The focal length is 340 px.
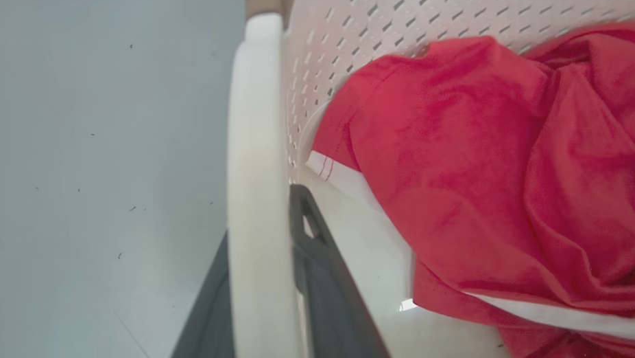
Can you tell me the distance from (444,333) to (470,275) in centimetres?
4.3

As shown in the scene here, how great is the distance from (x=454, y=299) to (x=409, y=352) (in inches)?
1.61

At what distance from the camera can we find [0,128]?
211 mm

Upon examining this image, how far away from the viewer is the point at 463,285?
0.192 metres

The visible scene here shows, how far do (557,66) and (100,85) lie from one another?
294 millimetres

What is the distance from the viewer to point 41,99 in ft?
0.708

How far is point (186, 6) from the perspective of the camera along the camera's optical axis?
0.213m

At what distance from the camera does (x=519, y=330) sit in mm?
196

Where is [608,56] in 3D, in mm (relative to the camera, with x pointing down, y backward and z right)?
(-67, -190, 158)

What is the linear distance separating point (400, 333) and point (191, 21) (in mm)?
238

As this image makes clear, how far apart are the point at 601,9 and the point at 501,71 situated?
6.5 cm

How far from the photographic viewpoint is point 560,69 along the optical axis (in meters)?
0.203

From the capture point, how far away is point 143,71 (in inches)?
8.55

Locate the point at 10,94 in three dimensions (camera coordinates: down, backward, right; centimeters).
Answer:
(-6.1, -21.4, -22.2)

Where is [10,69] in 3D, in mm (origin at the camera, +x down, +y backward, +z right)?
(-80, -215, -224)

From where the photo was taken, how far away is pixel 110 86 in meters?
0.217

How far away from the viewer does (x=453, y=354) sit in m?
0.205

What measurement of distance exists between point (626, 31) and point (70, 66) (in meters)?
0.349
